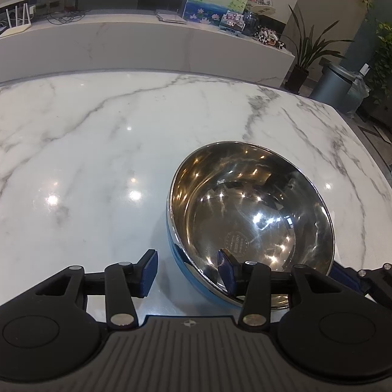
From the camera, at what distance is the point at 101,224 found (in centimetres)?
18.3

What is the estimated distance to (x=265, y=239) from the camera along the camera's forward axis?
0.187 m

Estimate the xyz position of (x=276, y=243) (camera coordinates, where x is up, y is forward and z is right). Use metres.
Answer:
(-0.041, 0.186, 0.071)

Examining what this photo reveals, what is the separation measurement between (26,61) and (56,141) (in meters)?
1.206

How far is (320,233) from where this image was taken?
0.554ft

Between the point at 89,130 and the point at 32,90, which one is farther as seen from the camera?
the point at 32,90

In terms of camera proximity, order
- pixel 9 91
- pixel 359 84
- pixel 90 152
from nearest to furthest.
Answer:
pixel 90 152, pixel 9 91, pixel 359 84

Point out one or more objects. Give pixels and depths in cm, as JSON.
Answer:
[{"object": "steel bowl", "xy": [250, 217], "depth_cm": 19.4}, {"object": "grey bin", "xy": [334, 84], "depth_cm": 130.3}, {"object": "long white counter", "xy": [123, 48], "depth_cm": 100.1}, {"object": "marble table", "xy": [63, 150], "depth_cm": 21.5}]

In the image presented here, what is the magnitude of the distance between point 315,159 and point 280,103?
0.156 meters

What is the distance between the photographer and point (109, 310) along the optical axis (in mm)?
64

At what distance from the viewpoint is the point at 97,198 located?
0.195 meters

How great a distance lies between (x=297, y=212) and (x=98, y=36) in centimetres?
126.5

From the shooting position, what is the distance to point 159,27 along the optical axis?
3.121ft

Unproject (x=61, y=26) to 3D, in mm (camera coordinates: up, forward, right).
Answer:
(886, 757, -683)

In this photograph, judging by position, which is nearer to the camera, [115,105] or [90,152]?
[90,152]

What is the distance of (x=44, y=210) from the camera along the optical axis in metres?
0.173

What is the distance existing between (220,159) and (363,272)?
0.162 m

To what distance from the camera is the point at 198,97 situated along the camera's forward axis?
1.109 ft
